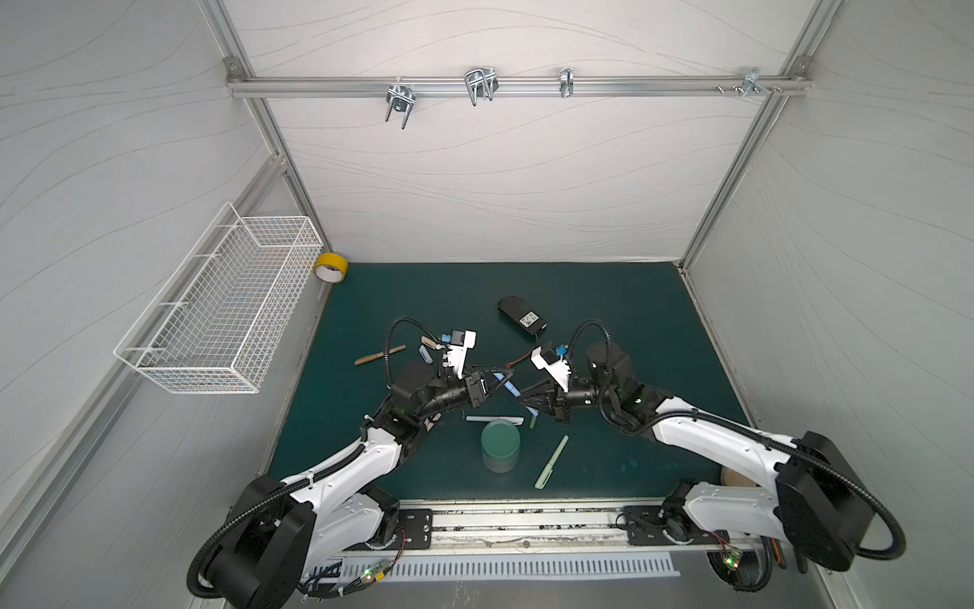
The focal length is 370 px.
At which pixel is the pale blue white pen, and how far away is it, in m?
(518, 420), 0.891 m
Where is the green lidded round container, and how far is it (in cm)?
(500, 440), 76.5 cm
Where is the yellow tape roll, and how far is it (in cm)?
(328, 269), 122.9 cm
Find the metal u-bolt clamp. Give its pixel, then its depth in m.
(404, 98), 0.814 m
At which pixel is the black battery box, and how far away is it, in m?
(513, 308), 1.104 m
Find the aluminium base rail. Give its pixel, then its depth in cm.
(587, 523), 77.1 cm
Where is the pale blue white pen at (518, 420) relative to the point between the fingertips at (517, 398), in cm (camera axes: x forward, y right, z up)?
14.0, 0.9, -9.2
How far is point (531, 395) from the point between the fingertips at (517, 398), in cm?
4.2
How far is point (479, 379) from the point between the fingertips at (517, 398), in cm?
10.8
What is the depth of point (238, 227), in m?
0.770
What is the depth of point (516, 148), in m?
0.944
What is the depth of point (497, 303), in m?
1.123
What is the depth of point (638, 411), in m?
0.610
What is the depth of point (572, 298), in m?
1.134
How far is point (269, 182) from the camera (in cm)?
87.2
